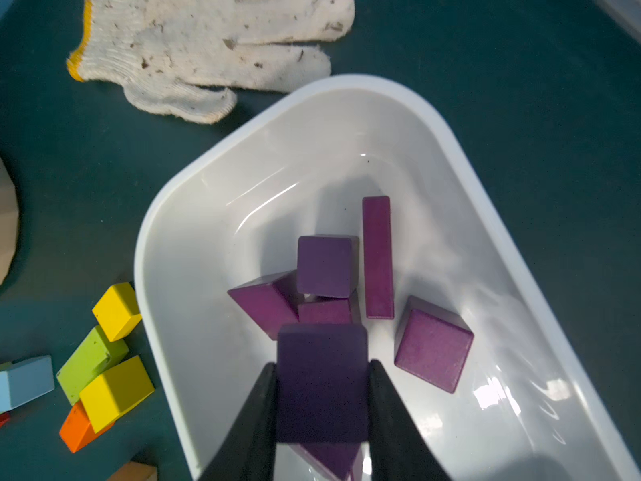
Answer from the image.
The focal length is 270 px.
point (7, 200) depth beyond point (585, 119) (centimetres) ... 10.5
camera depth of point (34, 294) (centimetres) ... 25.3
lens-to-purple cube at (322, 388) distance (centimetres) ... 8.4
dist point (309, 337) to the purple cube at (322, 388) (centimetres) ... 1.4
lens-to-point (452, 94) distance (centimetres) ... 15.5
range delta point (58, 112) minus point (507, 169) (centimetres) ... 9.2
point (309, 337) distance from lens (centimetres) ... 8.7
